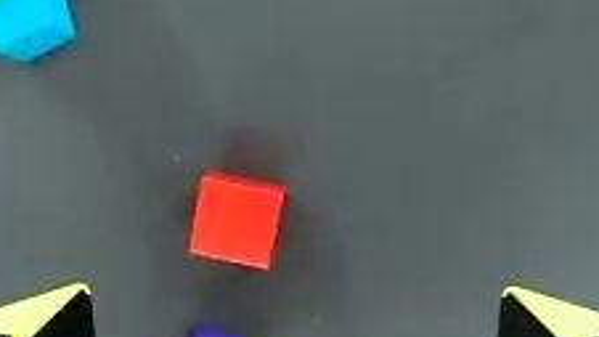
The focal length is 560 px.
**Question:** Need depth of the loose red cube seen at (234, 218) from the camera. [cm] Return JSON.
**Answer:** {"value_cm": 20.3}

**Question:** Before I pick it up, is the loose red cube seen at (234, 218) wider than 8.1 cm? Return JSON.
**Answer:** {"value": false}

